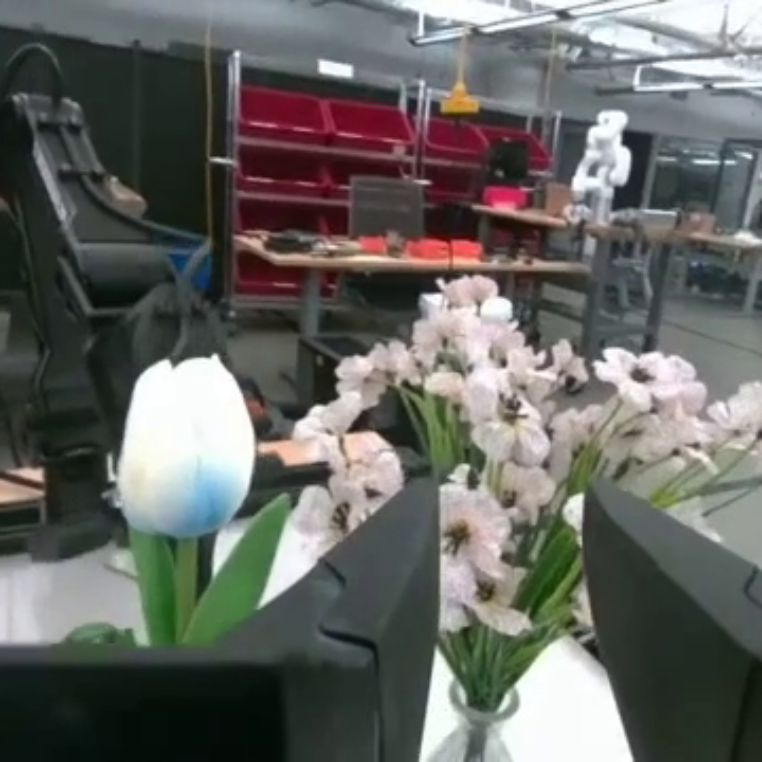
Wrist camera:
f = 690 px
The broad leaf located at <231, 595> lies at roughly 16 cm from the camera.
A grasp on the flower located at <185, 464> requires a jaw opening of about 3 cm.
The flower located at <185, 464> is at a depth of 17 cm.
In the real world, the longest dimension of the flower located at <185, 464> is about 4 cm.
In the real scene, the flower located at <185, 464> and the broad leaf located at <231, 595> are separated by 3 cm, point to point.
